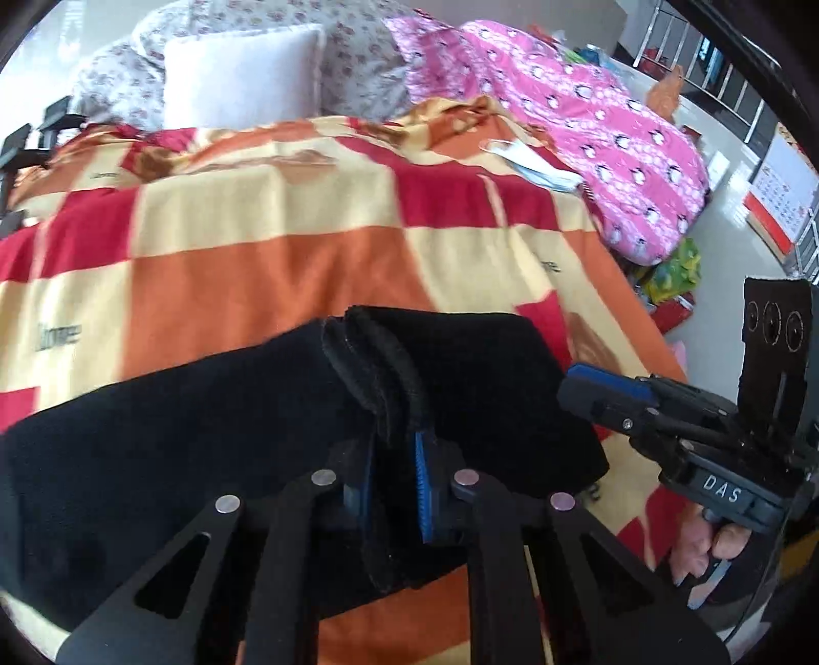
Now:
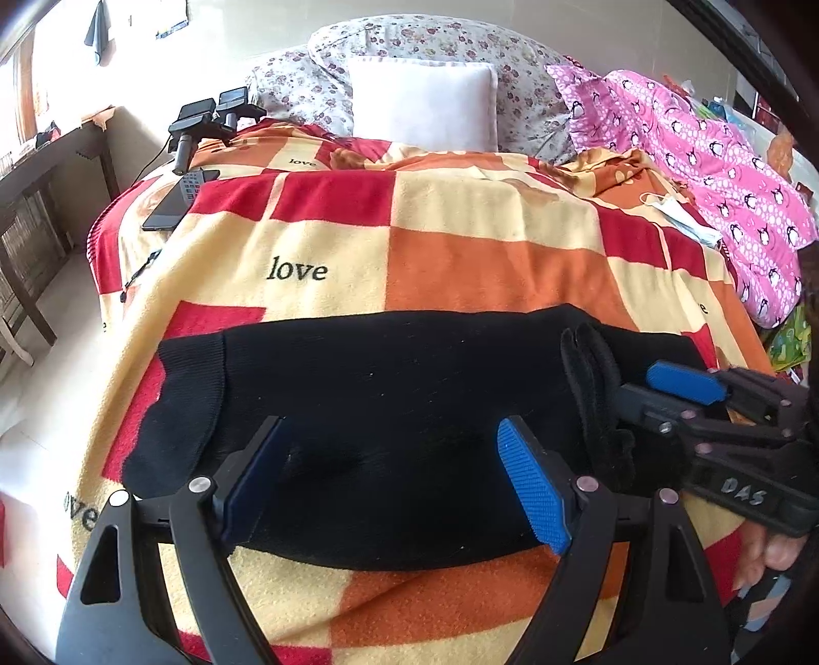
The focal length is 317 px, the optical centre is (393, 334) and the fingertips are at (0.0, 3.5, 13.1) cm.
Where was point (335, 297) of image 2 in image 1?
[86, 362]
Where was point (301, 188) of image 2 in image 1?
[61, 233]
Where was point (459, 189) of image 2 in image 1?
[207, 190]
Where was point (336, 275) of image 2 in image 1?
[87, 334]
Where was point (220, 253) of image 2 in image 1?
[7, 328]
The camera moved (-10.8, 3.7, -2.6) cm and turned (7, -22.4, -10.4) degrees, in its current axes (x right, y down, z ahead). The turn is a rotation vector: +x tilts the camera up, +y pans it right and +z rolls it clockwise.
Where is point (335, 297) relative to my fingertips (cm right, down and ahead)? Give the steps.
In image 1: (86, 362)
Lens distortion: too large to triangulate
Depth ≈ 24.3 cm
Right of the camera = (x − centre x) × depth / focal length = (335 − 393) × 24.3 / 317 = -4.4 cm
Down from the camera = (y − centre y) × depth / focal length = (297 − 334) × 24.3 / 317 = -2.8 cm
Offset = (right, down, depth) − fingertips = (-4.4, -2.8, 24.3) − (0.0, 3.5, 13.1) = (-4.4, -6.3, 11.2) cm
Is that point where the fingertips would close? no
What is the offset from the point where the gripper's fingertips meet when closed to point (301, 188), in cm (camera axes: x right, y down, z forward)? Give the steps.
In image 1: (61, 233)
Lens distortion: too large to triangulate
Depth ≈ 28.9 cm
Right of the camera ≈ -9.4 cm
Down from the camera ≈ -15.0 cm
Offset = (right, down, depth) − fingertips = (-9.4, -15.0, 28.9) − (0.0, 3.5, 13.1) = (-9.4, -18.5, 15.8) cm
Is that point where the fingertips would close? no
